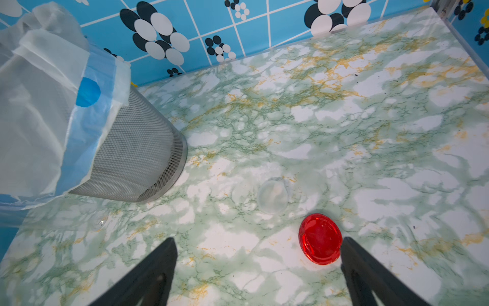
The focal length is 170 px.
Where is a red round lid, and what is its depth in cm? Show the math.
Position in the image: (320, 234)
Edges: (301, 248), (339, 229)
Apparent span = sqrt((339 - 301)^2 + (248 - 229)^2) = 42 px
Real span ≈ 6.1 cm
Depth = focal length * real span / apparent span = 170 * 6.1 / 42 = 24.7 cm
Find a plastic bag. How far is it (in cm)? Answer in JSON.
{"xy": [65, 84], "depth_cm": 17.7}
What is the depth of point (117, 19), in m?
0.47
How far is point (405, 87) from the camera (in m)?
0.34
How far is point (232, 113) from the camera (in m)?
0.42
